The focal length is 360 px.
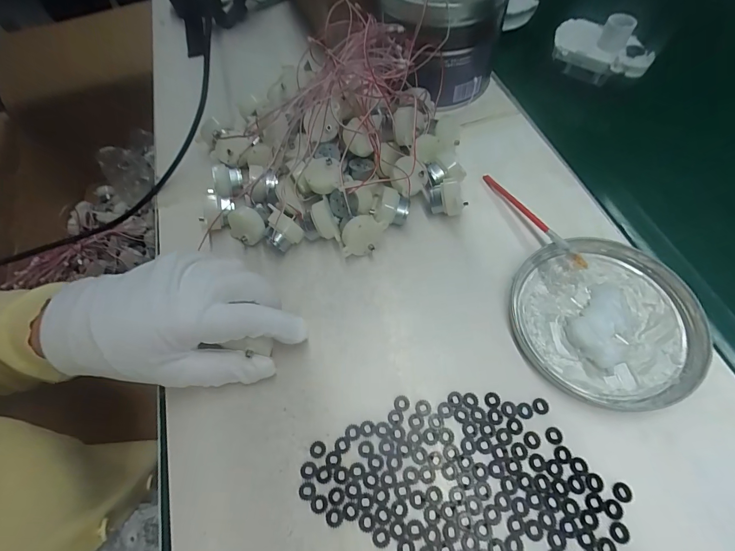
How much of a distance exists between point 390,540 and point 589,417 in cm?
15.0

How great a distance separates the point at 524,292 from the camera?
287mm

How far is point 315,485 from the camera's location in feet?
0.753

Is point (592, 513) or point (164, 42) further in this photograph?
point (164, 42)

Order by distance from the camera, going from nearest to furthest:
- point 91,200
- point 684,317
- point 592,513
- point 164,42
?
point 592,513, point 684,317, point 164,42, point 91,200

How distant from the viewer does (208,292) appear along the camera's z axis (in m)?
0.239

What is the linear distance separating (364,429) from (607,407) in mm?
164

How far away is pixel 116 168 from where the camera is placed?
55.5 centimetres

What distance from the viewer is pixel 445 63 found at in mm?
353

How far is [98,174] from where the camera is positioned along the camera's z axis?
1.977ft

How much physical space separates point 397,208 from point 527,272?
0.385 ft

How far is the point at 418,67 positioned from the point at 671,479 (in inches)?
14.31

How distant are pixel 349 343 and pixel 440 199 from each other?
0.486ft

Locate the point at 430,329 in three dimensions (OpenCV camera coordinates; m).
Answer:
(0.049, 0.042, 0.279)

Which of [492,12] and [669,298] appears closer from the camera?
[669,298]

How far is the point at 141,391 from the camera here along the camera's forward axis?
1.104 feet

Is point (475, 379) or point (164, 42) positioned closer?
point (475, 379)

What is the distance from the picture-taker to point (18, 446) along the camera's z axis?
214 millimetres

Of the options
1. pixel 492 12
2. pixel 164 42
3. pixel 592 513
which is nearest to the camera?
pixel 592 513

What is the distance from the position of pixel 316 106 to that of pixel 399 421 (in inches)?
10.25

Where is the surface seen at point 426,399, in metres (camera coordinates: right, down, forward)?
(0.041, 0.086, 0.251)

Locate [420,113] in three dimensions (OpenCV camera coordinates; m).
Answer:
(0.053, -0.160, 0.358)

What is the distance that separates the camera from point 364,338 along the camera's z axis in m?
0.275
